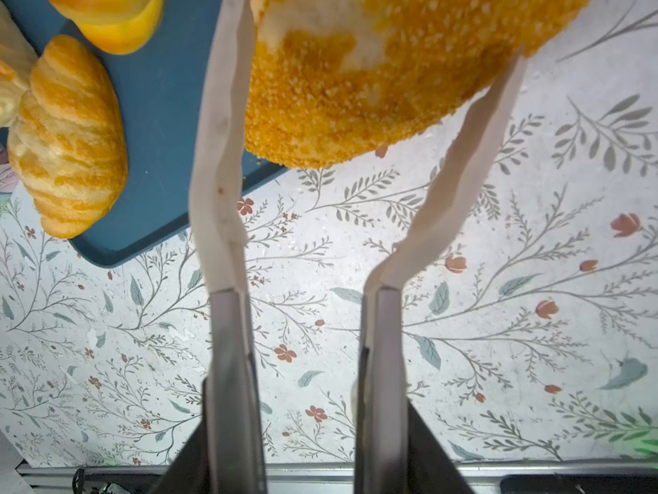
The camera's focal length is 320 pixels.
How do the spot at x=431, y=316 and the spot at x=599, y=172 compare, which is closer to the camera?
Answer: The spot at x=599, y=172 is nearer the lens.
Estimate how far the spot at x=433, y=136 lies from the spot at x=481, y=75 in the physical scene.
Answer: Best guess: 57 millimeters.
what depth is the spot at x=289, y=188 at
Answer: I'd say 207 millimeters.
Distance of the spot at x=443, y=57 from the lens?
Answer: It's about 105 millimeters away.
Depth comparison between the spot at x=433, y=136 and the spot at x=481, y=75: which is farther?
Answer: The spot at x=433, y=136 is more distant.
Camera-to-spot at x=130, y=102 range?
Answer: 205 millimeters, roughly.
